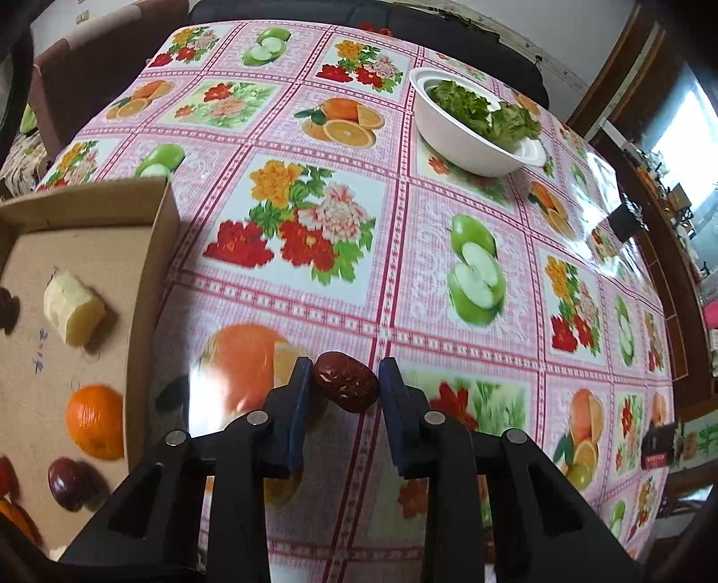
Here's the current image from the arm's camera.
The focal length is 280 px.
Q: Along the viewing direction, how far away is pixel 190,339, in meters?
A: 0.122 meters
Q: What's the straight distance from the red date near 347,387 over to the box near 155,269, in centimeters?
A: 10.5 centimeters
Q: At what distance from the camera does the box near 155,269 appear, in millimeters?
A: 110 millimeters
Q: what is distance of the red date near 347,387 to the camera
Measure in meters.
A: 0.111 meters
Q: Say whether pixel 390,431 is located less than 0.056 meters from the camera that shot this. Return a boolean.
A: False
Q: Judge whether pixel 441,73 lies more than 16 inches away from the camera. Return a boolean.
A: False
